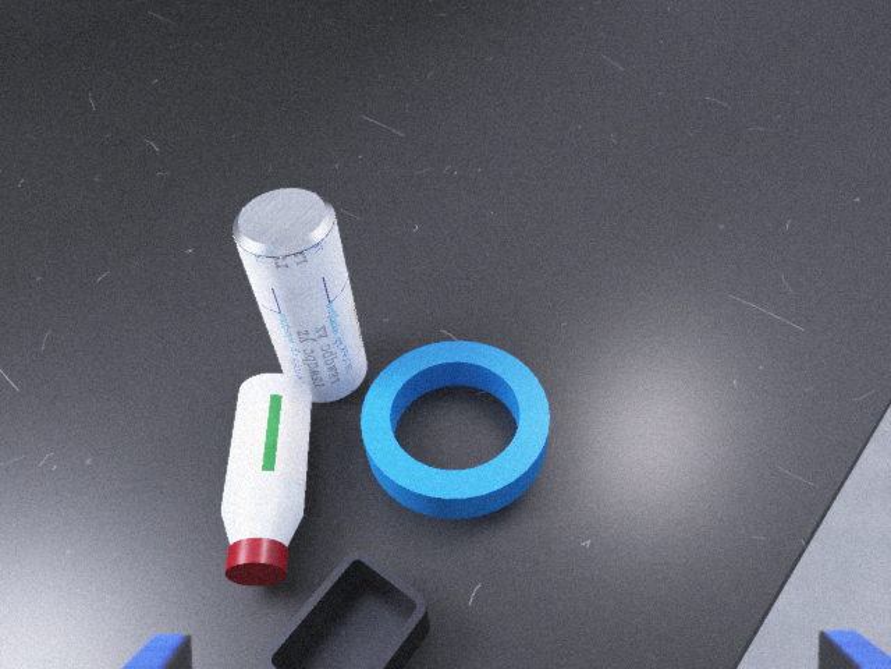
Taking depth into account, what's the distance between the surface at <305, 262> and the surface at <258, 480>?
115 mm
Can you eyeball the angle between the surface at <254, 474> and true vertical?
88 degrees
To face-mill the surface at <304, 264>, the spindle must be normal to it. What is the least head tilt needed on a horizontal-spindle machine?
0 degrees
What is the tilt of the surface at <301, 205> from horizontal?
0 degrees
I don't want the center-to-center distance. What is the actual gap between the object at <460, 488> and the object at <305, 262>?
17 mm
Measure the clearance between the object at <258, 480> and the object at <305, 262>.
4 mm
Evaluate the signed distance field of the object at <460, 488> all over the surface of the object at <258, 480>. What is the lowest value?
31 mm
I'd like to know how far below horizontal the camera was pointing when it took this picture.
49 degrees
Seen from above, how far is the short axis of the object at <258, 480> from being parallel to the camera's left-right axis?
1 degree
